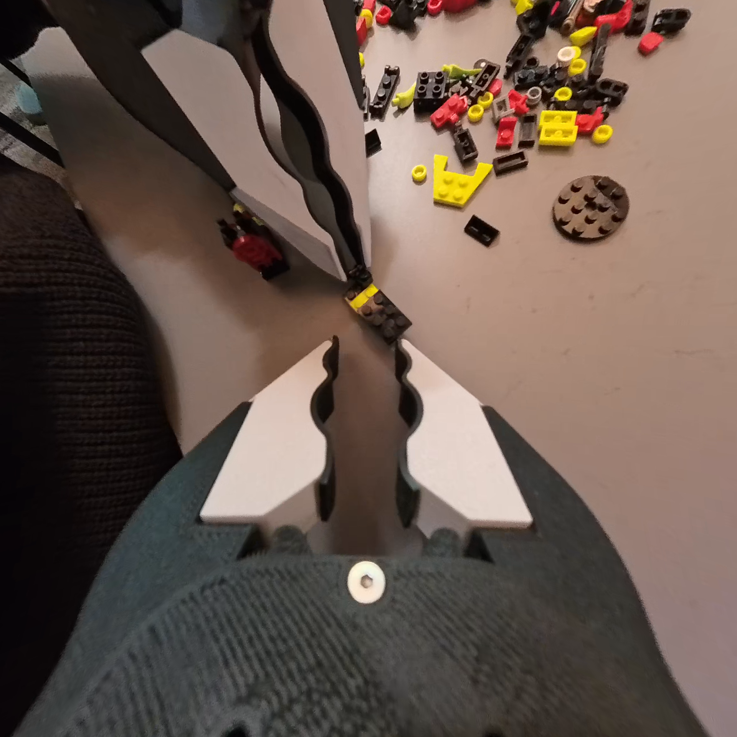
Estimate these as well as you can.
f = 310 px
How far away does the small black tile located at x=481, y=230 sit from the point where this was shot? Its depth is about 6.4in.
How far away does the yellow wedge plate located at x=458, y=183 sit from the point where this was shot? Its depth is about 6.4in.
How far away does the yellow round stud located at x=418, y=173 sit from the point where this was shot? Its depth is about 6.8in.
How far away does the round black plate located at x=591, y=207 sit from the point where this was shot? Its depth is about 5.9in.
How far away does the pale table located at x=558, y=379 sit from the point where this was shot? Its depth is about 5.7in.
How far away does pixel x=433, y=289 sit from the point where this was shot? Its depth is about 6.4in.
